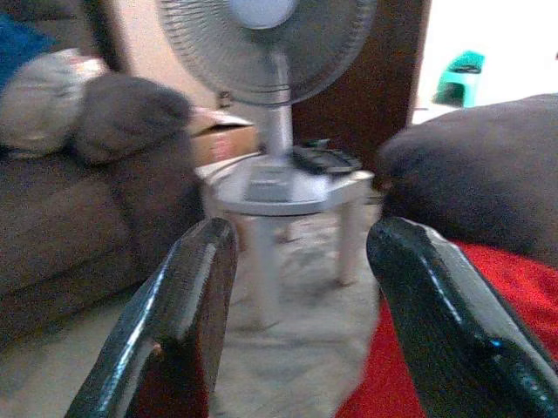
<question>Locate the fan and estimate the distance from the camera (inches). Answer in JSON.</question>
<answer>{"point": [266, 48], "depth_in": 23.3}</answer>
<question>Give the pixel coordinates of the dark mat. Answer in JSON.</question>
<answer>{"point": null}</answer>
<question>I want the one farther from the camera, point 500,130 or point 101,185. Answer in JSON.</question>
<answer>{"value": "point 101,185"}</answer>
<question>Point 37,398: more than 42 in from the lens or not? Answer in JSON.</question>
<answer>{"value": false}</answer>
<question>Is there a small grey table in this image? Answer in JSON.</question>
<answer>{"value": true}</answer>
